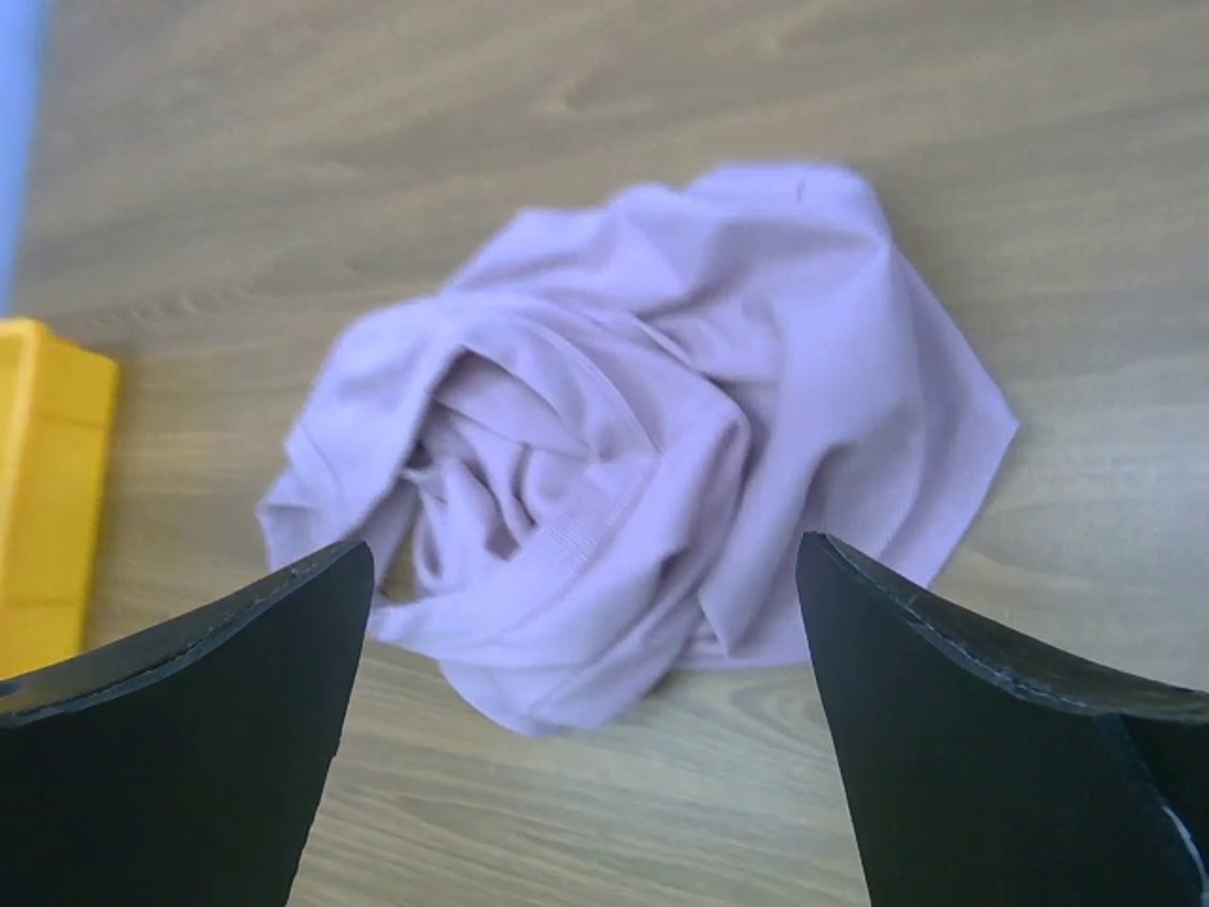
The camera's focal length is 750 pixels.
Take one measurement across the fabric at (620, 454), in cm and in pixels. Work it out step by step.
Physical size ~ 21.6 cm
Opposite edges: (487, 245), (755, 666)
Size in the image = sqrt((755 - 487)**2 + (666 - 245)**2) = 499 px
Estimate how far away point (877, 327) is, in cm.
23.5
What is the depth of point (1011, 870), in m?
0.072
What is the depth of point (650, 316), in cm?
31.1
